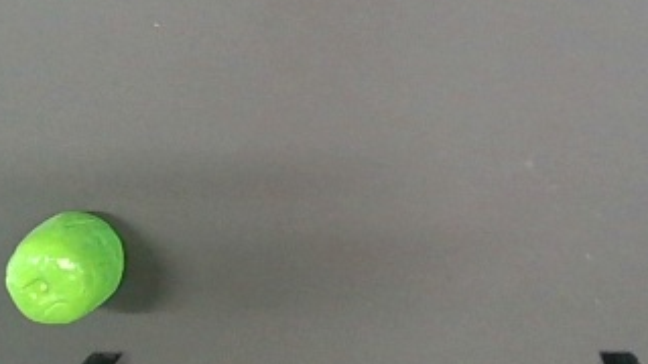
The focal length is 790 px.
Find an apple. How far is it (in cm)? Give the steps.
Position in the image: (68, 267)
Edge pixels: (36, 229), (97, 310)
Size in the image = sqrt((97 - 36)**2 + (310 - 229)**2) = 101 px
True size ~ 7.3 cm
Depth = focal length * true size / size in the image = 790 * 7.3 / 101 = 57.1 cm
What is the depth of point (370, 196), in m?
0.596
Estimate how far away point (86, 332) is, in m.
0.625
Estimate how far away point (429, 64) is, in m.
0.576
